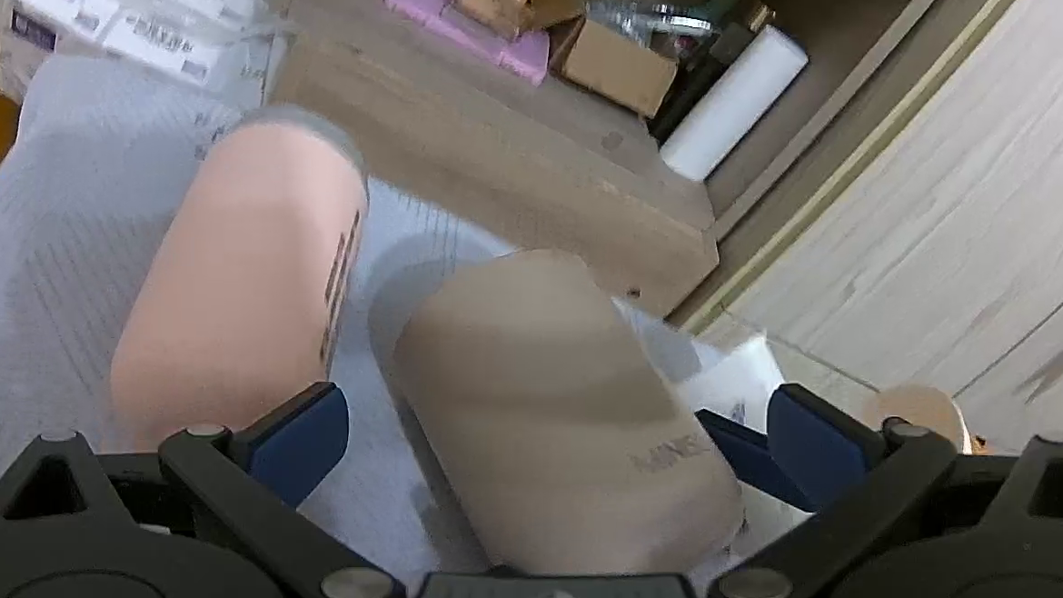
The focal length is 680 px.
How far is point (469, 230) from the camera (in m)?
0.32
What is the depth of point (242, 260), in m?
0.16
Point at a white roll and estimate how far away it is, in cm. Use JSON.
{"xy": [772, 62], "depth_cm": 61.8}
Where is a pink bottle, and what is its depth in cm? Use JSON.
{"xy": [237, 307], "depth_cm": 15.5}
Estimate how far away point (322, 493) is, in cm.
18.9
